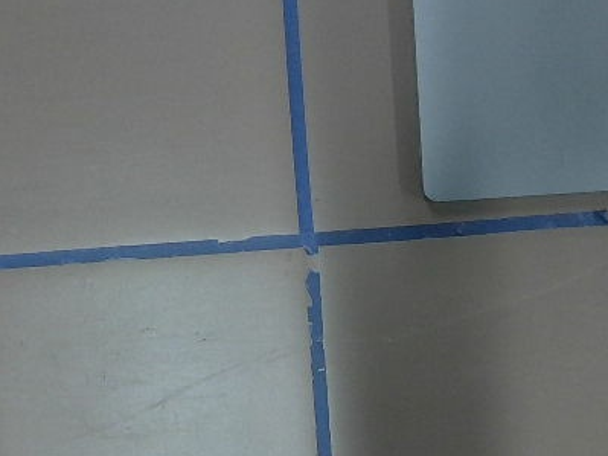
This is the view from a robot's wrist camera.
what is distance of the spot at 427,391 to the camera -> 19 inches
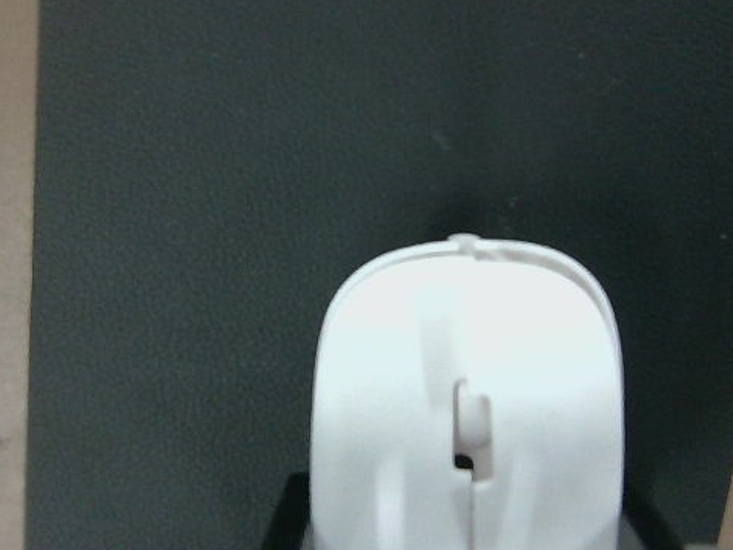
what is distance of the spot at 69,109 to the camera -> 6 inches
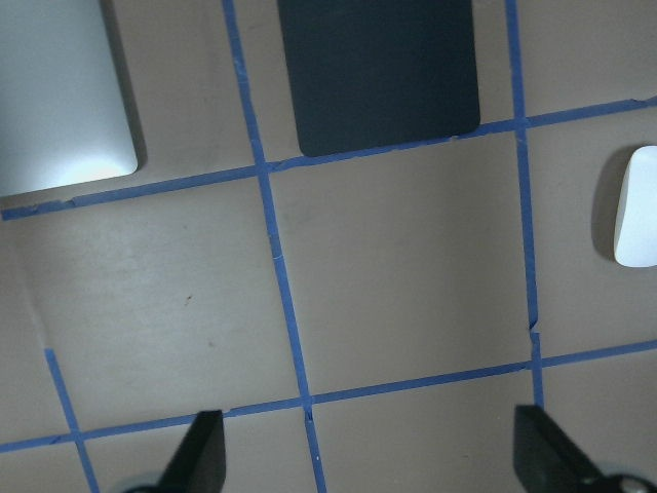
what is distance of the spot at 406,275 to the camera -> 18 inches
